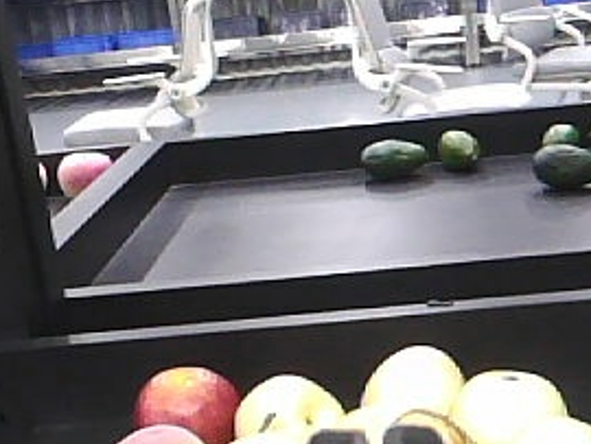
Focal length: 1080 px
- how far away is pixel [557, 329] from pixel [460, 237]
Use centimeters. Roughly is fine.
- 41 centimeters.
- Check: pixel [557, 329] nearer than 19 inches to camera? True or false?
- False.
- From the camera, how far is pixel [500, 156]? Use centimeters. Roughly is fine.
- 161 centimeters.
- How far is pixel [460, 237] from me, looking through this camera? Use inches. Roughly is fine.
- 49 inches.
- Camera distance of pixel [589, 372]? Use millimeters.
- 836 millimeters.
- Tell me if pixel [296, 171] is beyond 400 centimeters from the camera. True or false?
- False.
